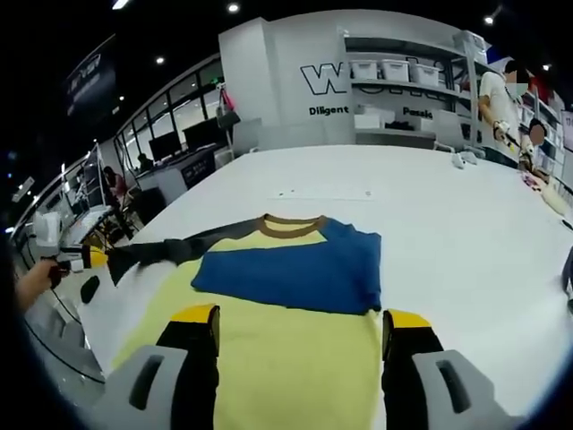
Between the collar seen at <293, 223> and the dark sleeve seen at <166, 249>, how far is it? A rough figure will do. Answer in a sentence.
It's about 29 centimeters.
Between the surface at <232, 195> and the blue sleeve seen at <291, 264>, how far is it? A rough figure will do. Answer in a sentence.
It's about 38 centimeters.
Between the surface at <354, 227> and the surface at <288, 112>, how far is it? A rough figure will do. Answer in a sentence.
It's about 252 centimeters.
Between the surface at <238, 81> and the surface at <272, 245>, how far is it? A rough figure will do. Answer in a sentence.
It's about 264 centimeters.
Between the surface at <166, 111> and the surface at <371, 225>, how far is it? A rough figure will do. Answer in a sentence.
It's about 489 centimeters.
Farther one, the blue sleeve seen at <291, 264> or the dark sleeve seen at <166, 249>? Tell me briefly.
The dark sleeve, I'd say.
